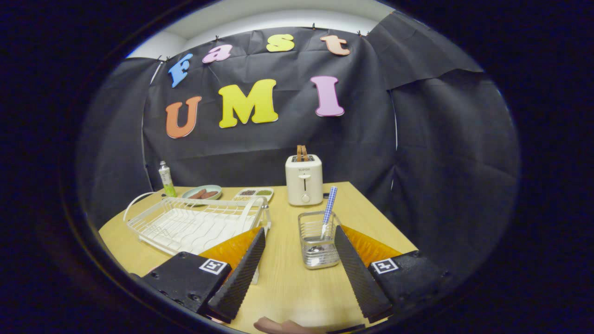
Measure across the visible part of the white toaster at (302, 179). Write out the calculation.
Physical span: about 12.3 cm
Edge pixels: (286, 180), (322, 179)
Span in the image = sqrt((322 - 286)^2 + (180 - 179)^2) = 36 px
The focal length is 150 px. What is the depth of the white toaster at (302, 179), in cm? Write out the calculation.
Distance = focal length * physical span / span in the image = 150 * 12.3 / 36 = 51.2 cm
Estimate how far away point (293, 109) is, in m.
0.736
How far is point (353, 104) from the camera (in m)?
0.743
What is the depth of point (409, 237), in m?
0.611
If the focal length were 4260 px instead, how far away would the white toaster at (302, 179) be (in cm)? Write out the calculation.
Distance = focal length * physical span / span in the image = 4260 * 12.3 / 36 = 1455.5 cm
